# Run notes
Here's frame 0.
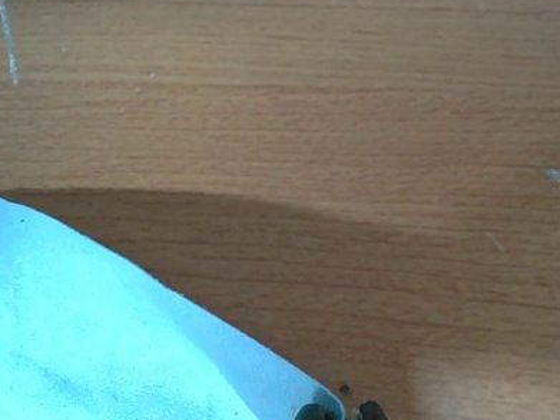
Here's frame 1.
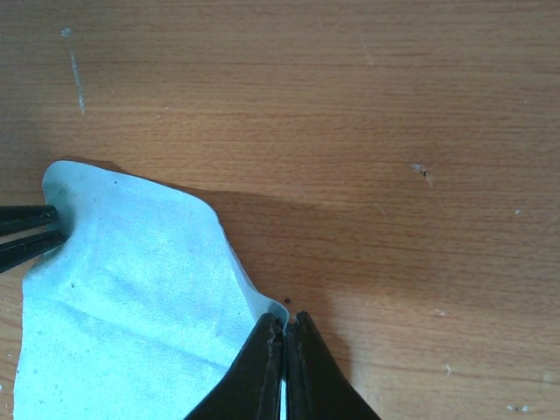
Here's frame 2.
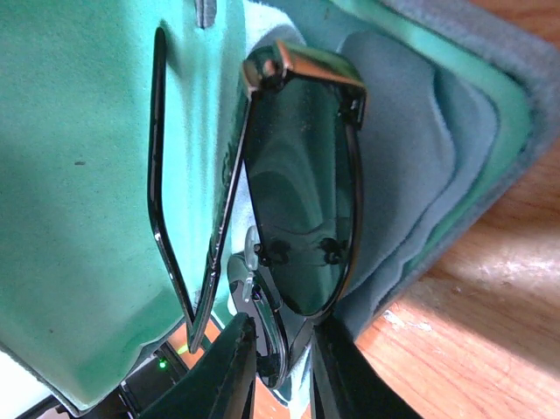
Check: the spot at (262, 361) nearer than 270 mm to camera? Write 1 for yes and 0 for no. 1
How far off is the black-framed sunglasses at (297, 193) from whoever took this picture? 86 mm.
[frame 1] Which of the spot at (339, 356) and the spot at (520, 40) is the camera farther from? The spot at (339, 356).
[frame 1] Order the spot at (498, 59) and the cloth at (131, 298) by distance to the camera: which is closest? The spot at (498, 59).
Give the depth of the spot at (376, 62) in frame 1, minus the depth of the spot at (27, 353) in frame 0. -38 mm.
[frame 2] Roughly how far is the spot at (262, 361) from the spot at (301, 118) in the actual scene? 79 mm.
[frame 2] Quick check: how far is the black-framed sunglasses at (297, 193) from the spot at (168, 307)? 108 mm.
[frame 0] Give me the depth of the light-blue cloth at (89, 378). 140 mm.
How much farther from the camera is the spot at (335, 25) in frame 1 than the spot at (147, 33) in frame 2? 29 mm.
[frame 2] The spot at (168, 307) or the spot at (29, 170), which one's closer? The spot at (29, 170).
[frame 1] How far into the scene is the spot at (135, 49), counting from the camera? 126 mm.
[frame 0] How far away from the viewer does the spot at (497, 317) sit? 110 mm.
